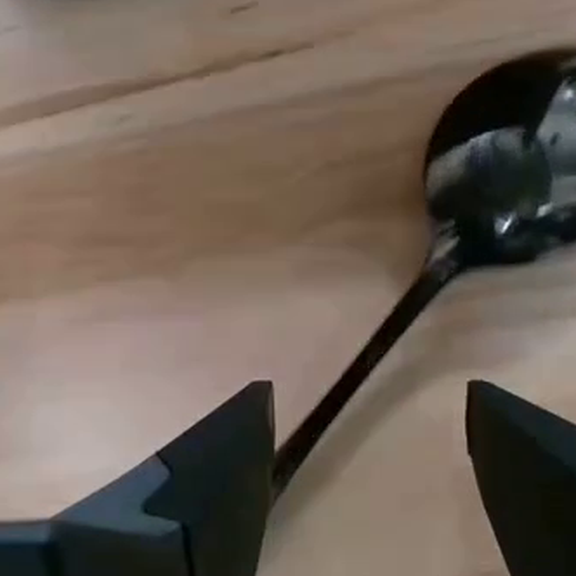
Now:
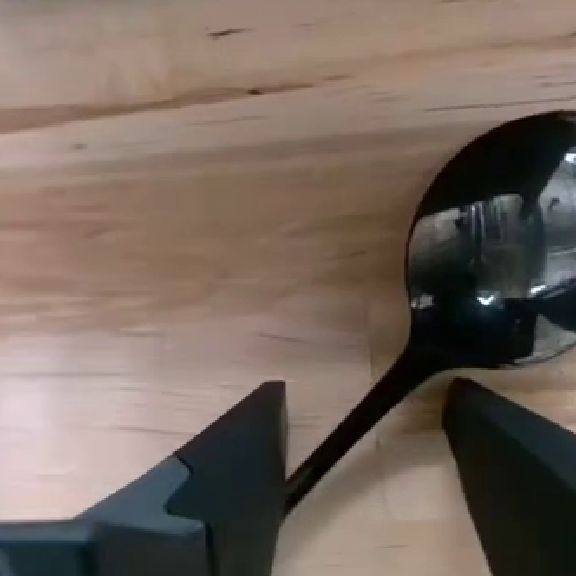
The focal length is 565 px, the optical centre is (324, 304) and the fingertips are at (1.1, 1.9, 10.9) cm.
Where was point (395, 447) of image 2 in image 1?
[425, 354]
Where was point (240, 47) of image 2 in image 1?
[254, 18]
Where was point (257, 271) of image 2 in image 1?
[291, 207]
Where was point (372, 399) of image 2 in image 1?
[395, 316]
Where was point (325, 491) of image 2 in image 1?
[348, 420]
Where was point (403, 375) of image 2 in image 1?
[426, 286]
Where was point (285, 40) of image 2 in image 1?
[294, 9]
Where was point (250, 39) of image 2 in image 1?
[262, 10]
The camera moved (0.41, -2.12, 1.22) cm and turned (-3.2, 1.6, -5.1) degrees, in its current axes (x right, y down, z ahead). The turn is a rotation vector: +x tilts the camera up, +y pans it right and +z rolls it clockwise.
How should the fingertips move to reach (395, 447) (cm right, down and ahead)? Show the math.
In image 1: (425, 354)
Lens distortion: small
With the camera's turn undone = (425, 354) rotated by (3.2, -1.6, 5.1) degrees = (405, 330)
Parallax in y = 330 - 447 = -117 px
Pixels from centre = 330 - 304 = 26 px
Depth = (focal length * move down - pixels from centre * move ahead) / parallax = (565 * (-2.12) - 26 * 1.22) / (-117) = (-1197.8 - 31.72) / (-117) = -1229.52 / (-117) = 10.5 cm
Right of the camera = (x - centre x) * depth / focal length = (395 - 324) * 10.5 / 565 = 1.3 cm
Down from the camera = (y - centre y) * depth / focal length = (447 - 304) * 10.5 / 565 = 2.7 cm
Offset = (right, down, depth) - fingertips = (1.3, 2.7, 10.5) - (1.1, 1.9, 10.9) = (0.2, 0.8, -0.4) cm
Would the fingertips close on that exact spot? yes
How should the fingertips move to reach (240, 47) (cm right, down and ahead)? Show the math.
In image 1: (254, 18)
Lens distortion: small
With the camera's turn undone = (254, 18) rotated by (3.2, -1.6, 5.1) degrees = (264, -30)
Parallax in y = -30 - 47 = -77 px
Pixels from centre = -30 - 304 = -334 px
Depth = (focal length * move down - pixels from centre * move ahead) / parallax = (565 * (-2.12) - (-334) * 1.22) / (-77) = (-1197.8 - (-407.48)) / (-77) = -790.32 / (-77) = 10.3 cm
Right of the camera = (x - centre x) * depth / focal length = (240 - 324) * 10.3 / 565 = -1.5 cm
Down from the camera = (y - centre y) * depth / focal length = (47 - 304) * 10.3 / 565 = -4.7 cm
Offset = (right, down, depth) - fingertips = (-1.5, -4.7, 10.3) - (1.1, 1.9, 10.9) = (-2.6, -6.6, -0.6) cm
Would the fingertips close on that exact spot? no
